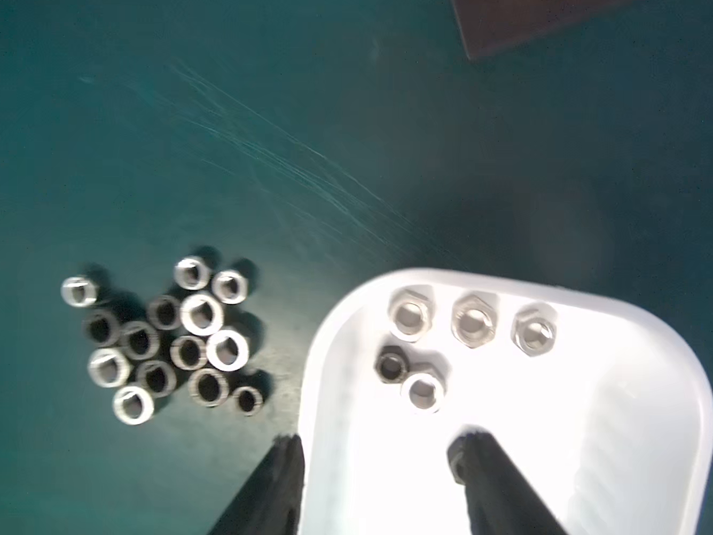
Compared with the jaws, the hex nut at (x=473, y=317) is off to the right.
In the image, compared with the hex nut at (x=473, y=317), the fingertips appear lower.
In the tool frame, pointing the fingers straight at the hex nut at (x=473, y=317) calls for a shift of 5.3 cm right and 2.3 cm down.
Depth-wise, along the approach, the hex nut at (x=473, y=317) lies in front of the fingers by 10.2 cm.
